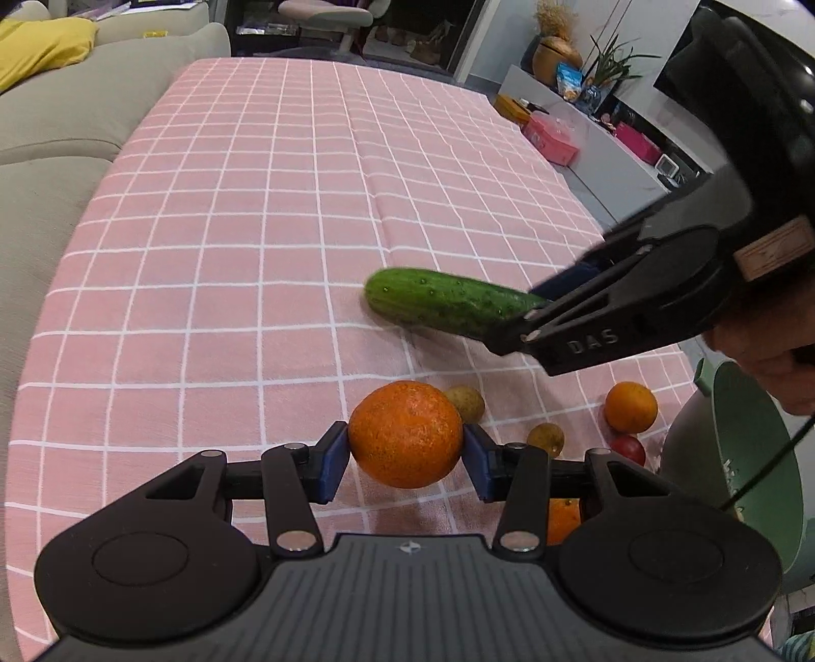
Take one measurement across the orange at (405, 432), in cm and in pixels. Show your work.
Actual span ≈ 4.1 cm
Edges: (405, 381), (405, 488)
Span in pixels = 488 - 381 = 107 px
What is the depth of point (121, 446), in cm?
15.6
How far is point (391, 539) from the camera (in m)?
0.062
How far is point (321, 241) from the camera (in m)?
0.287
